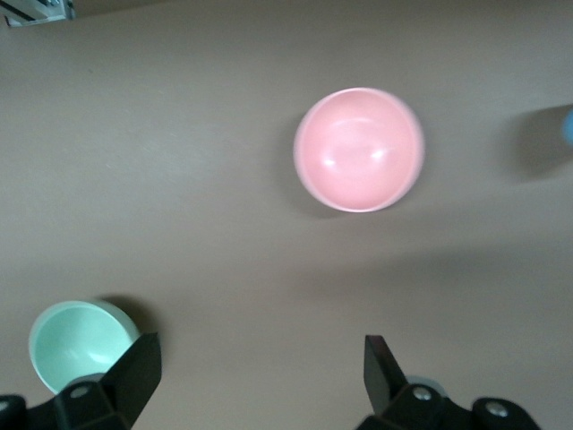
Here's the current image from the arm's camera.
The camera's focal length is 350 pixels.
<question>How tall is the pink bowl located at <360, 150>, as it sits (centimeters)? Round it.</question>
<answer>~5 cm.</answer>
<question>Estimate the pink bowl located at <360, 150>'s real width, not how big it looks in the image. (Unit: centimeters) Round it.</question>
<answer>~14 cm.</answer>
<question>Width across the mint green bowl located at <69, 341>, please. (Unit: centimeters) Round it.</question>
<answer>~13 cm.</answer>
